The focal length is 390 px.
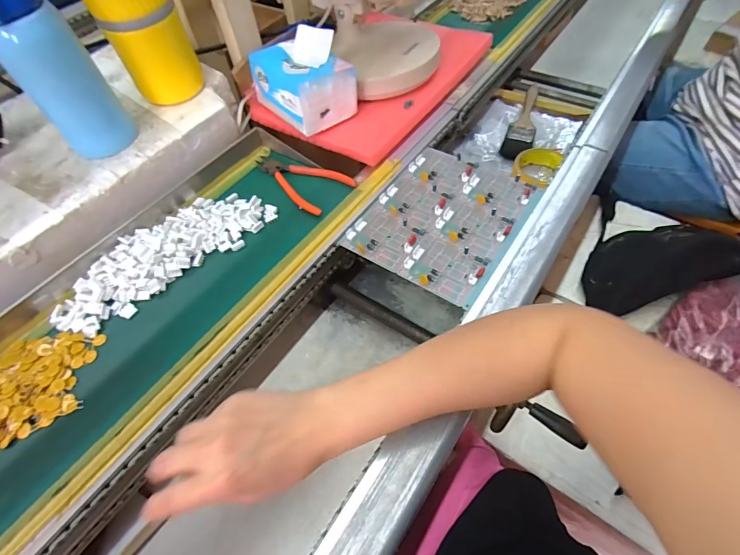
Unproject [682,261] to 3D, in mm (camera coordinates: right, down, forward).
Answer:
(496, -25, 617)

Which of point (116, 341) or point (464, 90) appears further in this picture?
point (464, 90)

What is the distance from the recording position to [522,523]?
41.7 cm

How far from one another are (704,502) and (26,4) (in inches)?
24.30

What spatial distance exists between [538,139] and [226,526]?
0.732 metres

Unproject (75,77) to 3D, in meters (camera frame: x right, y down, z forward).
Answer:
(-0.326, -0.222, 0.430)

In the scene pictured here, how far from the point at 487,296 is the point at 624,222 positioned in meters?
0.509

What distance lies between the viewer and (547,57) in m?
0.841

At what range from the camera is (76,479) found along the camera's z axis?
1.097ft

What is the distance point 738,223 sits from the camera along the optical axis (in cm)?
75.3

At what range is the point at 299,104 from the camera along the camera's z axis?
0.490 m

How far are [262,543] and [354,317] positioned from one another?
0.893 ft

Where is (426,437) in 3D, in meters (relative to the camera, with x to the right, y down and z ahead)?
(0.049, 0.137, 0.334)

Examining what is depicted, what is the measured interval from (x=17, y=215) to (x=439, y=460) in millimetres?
527

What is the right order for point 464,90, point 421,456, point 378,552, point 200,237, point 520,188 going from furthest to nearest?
1. point 464,90
2. point 520,188
3. point 200,237
4. point 421,456
5. point 378,552

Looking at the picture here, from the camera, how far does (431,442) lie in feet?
1.090

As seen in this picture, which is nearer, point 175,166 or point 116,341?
point 116,341

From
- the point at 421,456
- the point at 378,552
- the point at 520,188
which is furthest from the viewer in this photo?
the point at 520,188

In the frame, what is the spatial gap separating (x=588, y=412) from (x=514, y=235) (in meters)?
0.258

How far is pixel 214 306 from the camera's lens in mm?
434

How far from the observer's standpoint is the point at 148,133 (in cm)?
50.8

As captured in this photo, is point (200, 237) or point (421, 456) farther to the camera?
point (200, 237)

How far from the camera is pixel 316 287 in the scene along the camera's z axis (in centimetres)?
48.1
